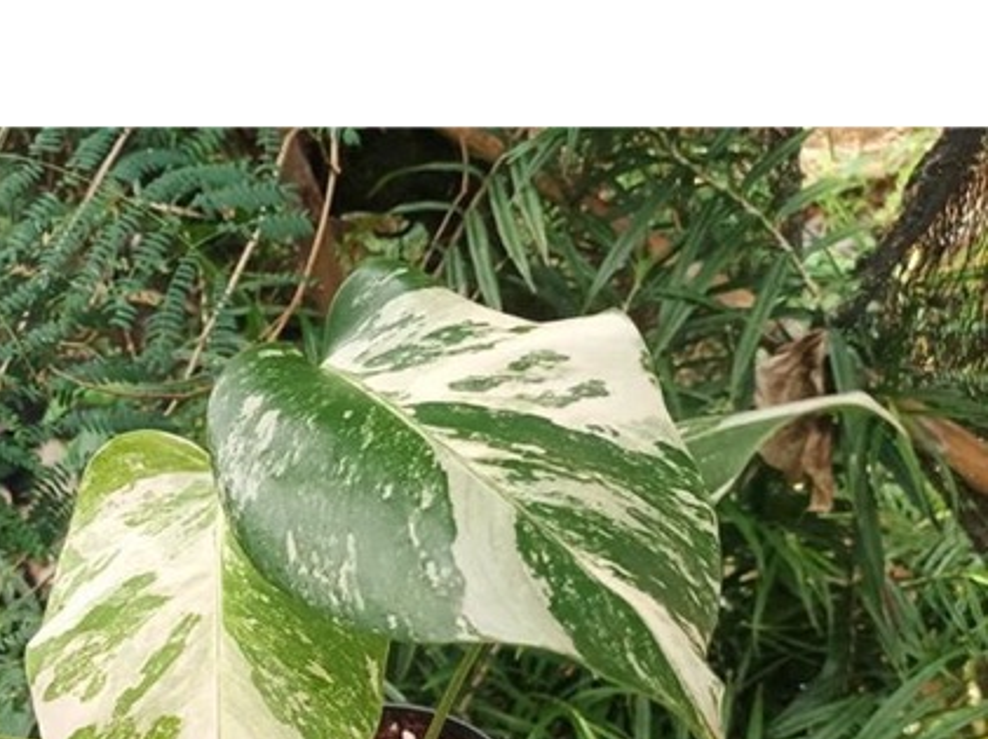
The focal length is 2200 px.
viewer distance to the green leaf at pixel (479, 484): 24 in
